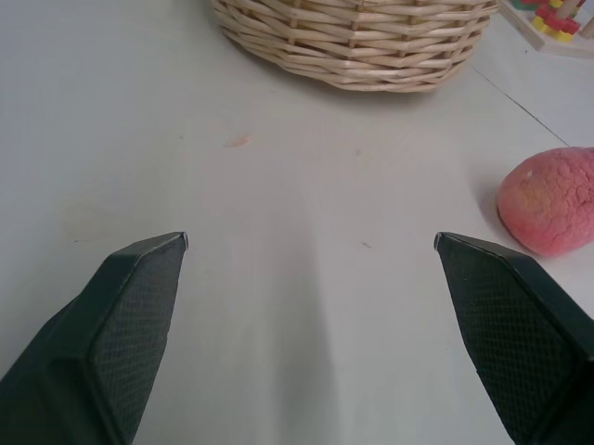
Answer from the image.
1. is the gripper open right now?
yes, jaws are apart
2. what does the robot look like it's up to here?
It looks set to pick up the peach, maybe to put it in the wicker basket.
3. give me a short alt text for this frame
Open gripper over a white table with a wicker basket and a pinkish-red fruit
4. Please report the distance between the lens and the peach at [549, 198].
0.189m
